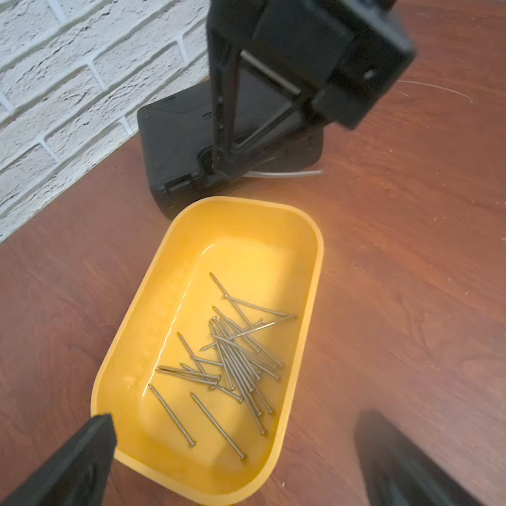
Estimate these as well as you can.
How far ahead, along the approach direction, is the nail at (191, 441) from the gripper fingers (cm)? Round it.
10 cm.
Figure out if the end effector must move up or down in its own image frame to point at the nail at (191, 441).
Down.
Align with the nail at (191, 441): left or right?
Left.
